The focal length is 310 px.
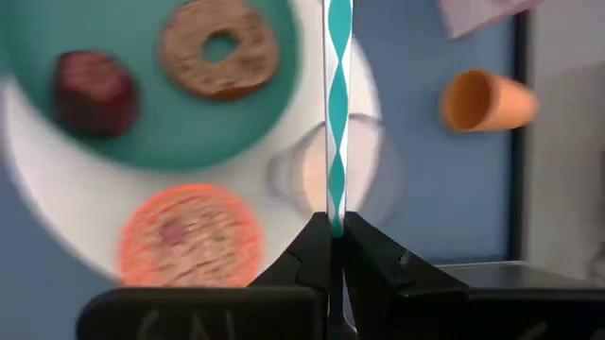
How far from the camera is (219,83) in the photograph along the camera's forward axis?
0.295 m

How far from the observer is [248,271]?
0.278 metres

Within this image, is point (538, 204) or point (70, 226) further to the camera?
point (538, 204)

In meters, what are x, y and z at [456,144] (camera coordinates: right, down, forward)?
(0.218, -0.037, 0.436)

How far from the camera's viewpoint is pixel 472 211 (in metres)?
0.444

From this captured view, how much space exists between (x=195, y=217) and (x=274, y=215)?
10.0 centimetres

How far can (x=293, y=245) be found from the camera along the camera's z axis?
78mm

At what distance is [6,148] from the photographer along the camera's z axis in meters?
0.263

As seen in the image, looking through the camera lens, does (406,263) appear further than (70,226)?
No

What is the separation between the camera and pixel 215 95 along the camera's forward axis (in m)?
0.297

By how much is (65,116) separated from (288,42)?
0.215 m

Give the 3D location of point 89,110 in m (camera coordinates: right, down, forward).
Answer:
(-0.163, -0.046, 0.228)

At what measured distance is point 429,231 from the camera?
417 mm

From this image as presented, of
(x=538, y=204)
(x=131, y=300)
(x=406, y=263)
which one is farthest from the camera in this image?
(x=538, y=204)

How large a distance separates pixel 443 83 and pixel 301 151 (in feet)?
0.783

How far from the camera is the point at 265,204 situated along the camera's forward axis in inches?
13.39

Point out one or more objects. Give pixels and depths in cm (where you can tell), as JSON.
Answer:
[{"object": "glass", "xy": [308, 174]}, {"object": "teal-and-white striped straw", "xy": [337, 105], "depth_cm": 8.6}]

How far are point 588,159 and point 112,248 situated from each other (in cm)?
70.2
